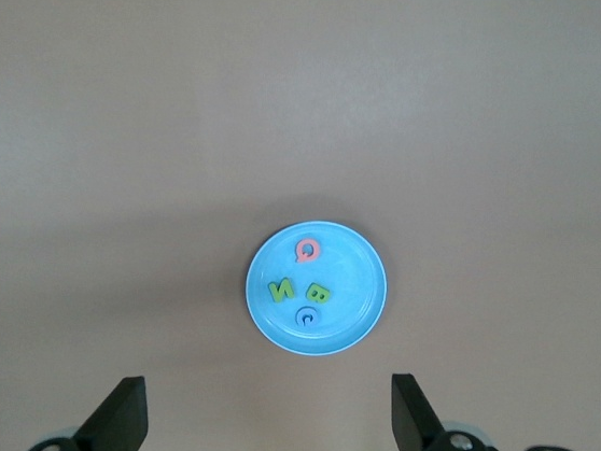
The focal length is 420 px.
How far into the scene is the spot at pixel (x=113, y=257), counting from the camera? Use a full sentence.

From the viewpoint of this photo, the spot at pixel (x=113, y=257) is 593 mm away.

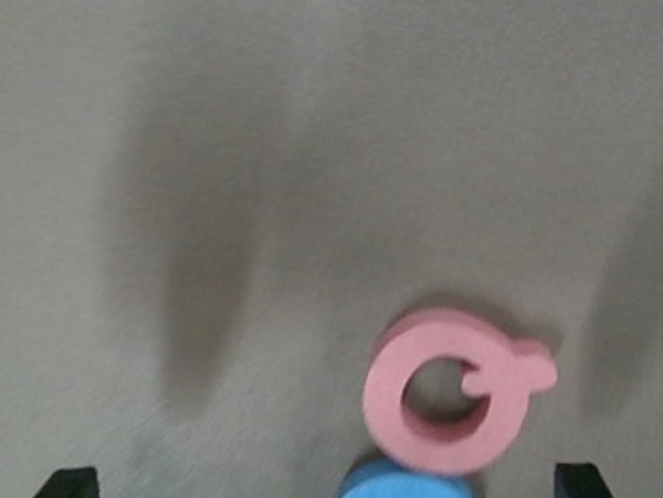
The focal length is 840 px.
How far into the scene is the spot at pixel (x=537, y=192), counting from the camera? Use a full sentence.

From the viewpoint of this photo, the spot at pixel (x=537, y=192) is 165 mm away.

